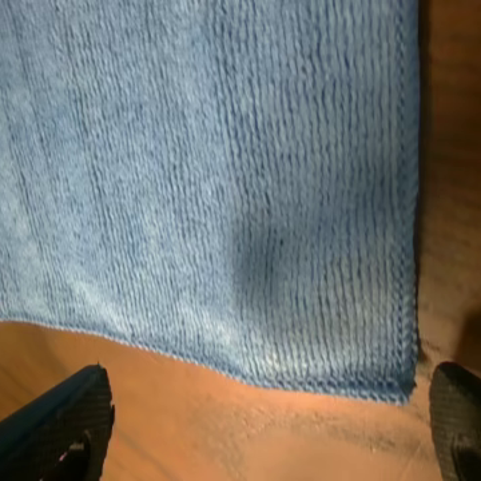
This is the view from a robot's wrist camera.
(1) I want to know the distance between the gripper fingertips and the cloth near (x=130, y=161). Spell it out.
Solution: Eight centimetres
